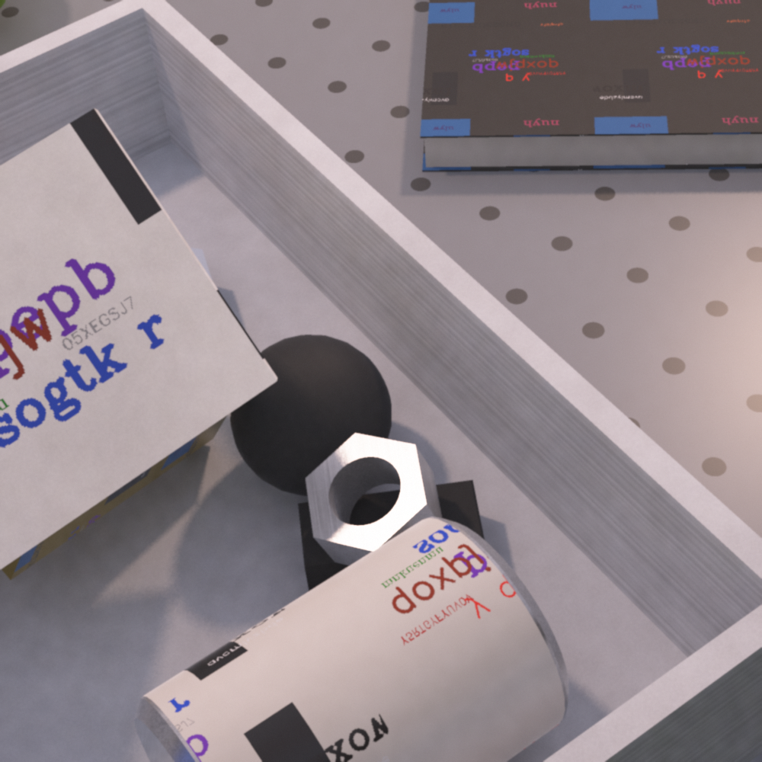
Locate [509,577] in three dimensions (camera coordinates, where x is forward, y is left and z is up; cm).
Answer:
(45.0, -3.7, -5.6)

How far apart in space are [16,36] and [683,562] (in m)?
0.449

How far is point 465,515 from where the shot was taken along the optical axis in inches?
20.85

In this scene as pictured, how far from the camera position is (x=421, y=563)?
0.455 metres

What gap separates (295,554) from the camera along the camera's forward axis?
54.9 centimetres

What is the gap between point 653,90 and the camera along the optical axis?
673mm

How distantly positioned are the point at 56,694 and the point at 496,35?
1.169ft

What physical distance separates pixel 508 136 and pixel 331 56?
0.389ft

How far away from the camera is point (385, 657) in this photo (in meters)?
0.435

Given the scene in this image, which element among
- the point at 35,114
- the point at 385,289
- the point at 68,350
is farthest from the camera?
the point at 35,114

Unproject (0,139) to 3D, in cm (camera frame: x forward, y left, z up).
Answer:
(64.1, 15.5, 9.8)

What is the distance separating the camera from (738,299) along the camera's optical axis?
61.7 cm

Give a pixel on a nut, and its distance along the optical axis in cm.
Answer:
(358, 476), 52.3 cm

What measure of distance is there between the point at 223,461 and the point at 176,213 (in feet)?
0.452

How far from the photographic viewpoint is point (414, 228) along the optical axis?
54.8cm

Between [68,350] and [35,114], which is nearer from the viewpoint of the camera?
[68,350]

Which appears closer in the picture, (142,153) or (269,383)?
(269,383)

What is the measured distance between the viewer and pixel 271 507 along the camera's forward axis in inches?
22.14
